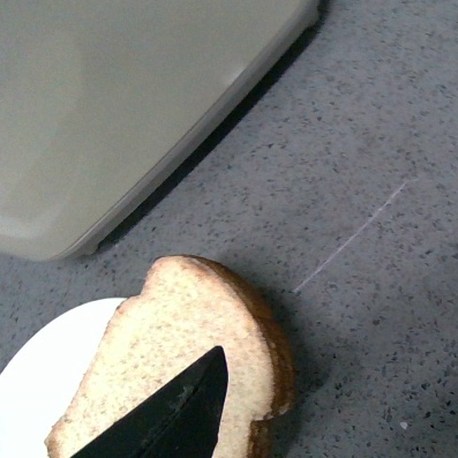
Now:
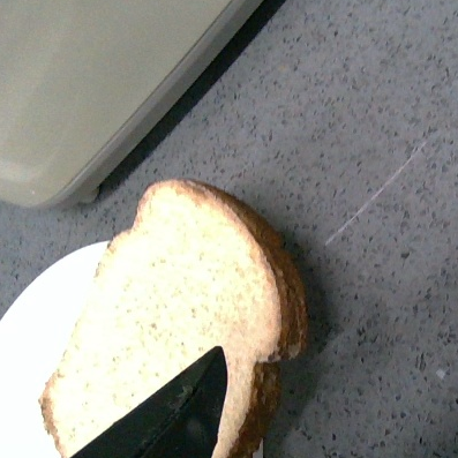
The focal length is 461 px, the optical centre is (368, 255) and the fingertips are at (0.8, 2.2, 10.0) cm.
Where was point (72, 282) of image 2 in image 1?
[77, 332]
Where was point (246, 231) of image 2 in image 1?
[244, 307]
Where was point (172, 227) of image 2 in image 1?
[177, 296]
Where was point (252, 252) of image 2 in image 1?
[248, 325]
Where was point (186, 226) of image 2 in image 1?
[189, 297]
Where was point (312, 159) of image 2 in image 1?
[297, 231]
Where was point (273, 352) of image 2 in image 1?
[267, 413]
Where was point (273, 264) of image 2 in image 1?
[267, 338]
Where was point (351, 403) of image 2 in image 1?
[329, 448]
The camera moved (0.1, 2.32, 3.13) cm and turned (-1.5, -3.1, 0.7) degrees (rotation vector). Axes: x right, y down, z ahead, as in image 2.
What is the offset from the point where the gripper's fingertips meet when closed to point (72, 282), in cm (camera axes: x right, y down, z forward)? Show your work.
Same point in image 1: (77, 332)
Lens distortion: small
Corrected for the turn = (77, 332) rotated by (1.5, 3.1, -0.7) degrees = (113, 321)
Parallax in x = 113 − 72 = 41 px
Pixels from centre = 113 − 368 = -255 px
Depth = (focal length × move right − pixels from centre × move ahead) ÷ parallax = (461 × 0.1 − (-255) × 3.13) ÷ 41 = (46.1 − (-798.15)) ÷ 41 = 844.25 ÷ 41 = 20.6 cm
Right of the camera ≈ -13.4 cm
Down from the camera ≈ 1.2 cm
Offset = (right, down, depth) − fingertips = (-13.4, 1.2, 20.6) − (0.8, 2.2, 10.0) = (-14.2, -1.0, 10.6) cm
Between the fingers? no
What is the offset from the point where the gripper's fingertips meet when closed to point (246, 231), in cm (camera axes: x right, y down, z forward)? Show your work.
Same point in image 1: (244, 307)
Lens distortion: small
Corrected for the turn = (244, 307) rotated by (1.5, 3.1, -0.7) degrees = (271, 296)
Parallax in y = 296 − 231 = 65 px
Pixels from centre = 296 − 255 = 41 px
Depth = (focal length × move down − pixels from centre × move ahead) ÷ parallax = (461 × 2.32 − 41 × 3.13) ÷ 65 = (1069.52 − 128.33) ÷ 65 = 941.19 ÷ 65 = 14.5 cm
Right of the camera = (x − centre x) × depth ÷ focal length = (246 − 368) × 14.5 ÷ 461 = -3.8 cm
Down from the camera = (y − centre y) × depth ÷ focal length = (231 − 255) × 14.5 ÷ 461 = -0.8 cm
Offset = (right, down, depth) − fingertips = (-3.8, -0.8, 14.5) − (0.8, 2.2, 10.0) = (-4.6, -3.0, 4.5) cm
Between the fingers? no
